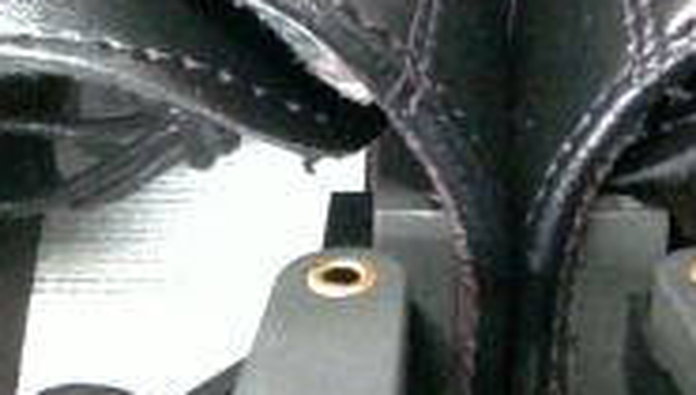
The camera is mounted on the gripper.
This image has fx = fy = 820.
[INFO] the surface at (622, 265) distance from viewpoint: 3.2 inches
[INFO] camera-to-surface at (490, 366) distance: 3.3 inches
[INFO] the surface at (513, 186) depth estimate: 3.4 inches
